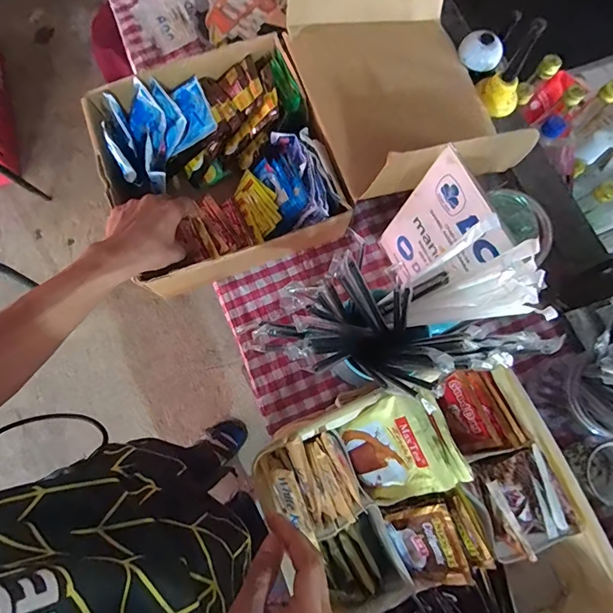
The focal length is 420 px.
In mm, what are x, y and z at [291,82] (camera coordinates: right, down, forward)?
(-21, -292, 534)

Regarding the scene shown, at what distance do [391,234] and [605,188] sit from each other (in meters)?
0.35

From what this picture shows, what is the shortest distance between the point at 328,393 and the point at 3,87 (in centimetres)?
180.9

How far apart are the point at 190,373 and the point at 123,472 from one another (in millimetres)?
955

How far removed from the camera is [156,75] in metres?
0.52

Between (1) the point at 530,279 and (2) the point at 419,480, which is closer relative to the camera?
(1) the point at 530,279

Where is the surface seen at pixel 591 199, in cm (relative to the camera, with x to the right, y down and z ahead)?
(44.3, -16.8, 66.5)

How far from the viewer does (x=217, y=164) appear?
0.57m

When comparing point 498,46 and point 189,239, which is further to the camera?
point 498,46

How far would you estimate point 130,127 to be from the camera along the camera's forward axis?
1.760ft

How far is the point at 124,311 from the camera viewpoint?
138.3cm

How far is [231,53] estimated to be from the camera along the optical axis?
1.773 ft

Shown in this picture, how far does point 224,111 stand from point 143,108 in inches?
4.09

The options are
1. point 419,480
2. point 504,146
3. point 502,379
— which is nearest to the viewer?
point 419,480

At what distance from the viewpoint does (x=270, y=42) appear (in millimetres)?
537

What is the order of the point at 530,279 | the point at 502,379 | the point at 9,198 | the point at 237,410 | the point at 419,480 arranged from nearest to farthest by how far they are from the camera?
the point at 530,279
the point at 419,480
the point at 502,379
the point at 237,410
the point at 9,198

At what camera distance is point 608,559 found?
39.6 centimetres

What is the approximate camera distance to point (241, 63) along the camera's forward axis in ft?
1.80

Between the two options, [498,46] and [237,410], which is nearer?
[498,46]

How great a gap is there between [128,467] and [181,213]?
0.29 m

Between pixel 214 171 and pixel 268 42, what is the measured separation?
0.18 meters

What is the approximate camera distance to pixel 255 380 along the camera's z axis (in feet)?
1.74

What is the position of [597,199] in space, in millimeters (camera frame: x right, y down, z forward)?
(431, -161, 634)
